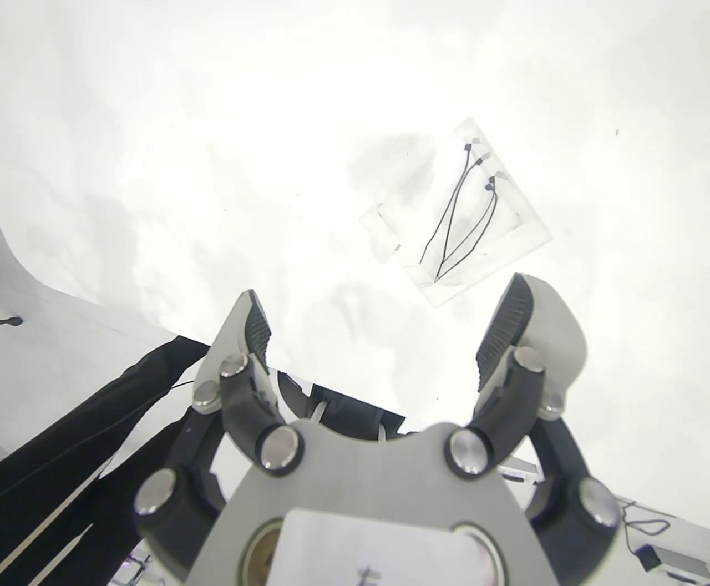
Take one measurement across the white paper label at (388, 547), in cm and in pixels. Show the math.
True size ≈ 3.5 cm
Edges: (277, 547), (476, 547)
Apparent size = 476 - 277 = 199 px
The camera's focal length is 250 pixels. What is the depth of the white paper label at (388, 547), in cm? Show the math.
Depth = focal length * true size / apparent size = 250 * 3.5 / 199 = 4.4 cm
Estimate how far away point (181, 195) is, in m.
0.239
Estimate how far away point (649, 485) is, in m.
0.285
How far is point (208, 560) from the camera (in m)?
0.045
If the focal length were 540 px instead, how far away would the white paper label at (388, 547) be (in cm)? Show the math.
Depth = focal length * true size / apparent size = 540 * 3.5 / 199 = 9.5 cm
